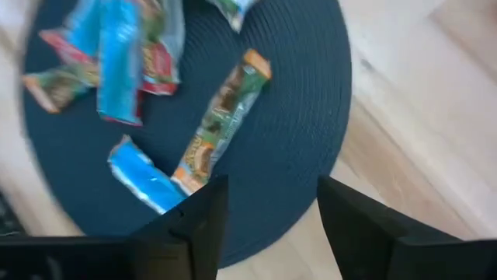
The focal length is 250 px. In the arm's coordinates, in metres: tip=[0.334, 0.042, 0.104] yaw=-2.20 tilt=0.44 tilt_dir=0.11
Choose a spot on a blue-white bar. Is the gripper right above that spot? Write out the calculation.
Blue-white bar: pixel (143, 179)
Spot straight below the gripper: (301, 158)
Error right in the picture ≈ -0.142 m
Error up in the picture ≈ -0.021 m
Picture right, in the arm's axes = (cos(yaw), sin(yaw)) = (cos(-2.20), sin(-2.20)) = (-0.589, -0.808)
Picture up, in the arm's axes = (-sin(yaw), cos(yaw)) = (0.808, -0.589)
Move = error right × picture right + error up × picture up = -0.142 × (-0.589, -0.808) + (-0.021) × (0.808, -0.589) = (0.067, 0.127) m
Goal = tip + move = (0.334, 0.042) + (0.067, 0.127) = (0.401, 0.169) m
Length of the move = √(0.067² + 0.127²) = 0.144 m
Lined up (within 0.02 m)? 0.144 ≥ 0.02, so no
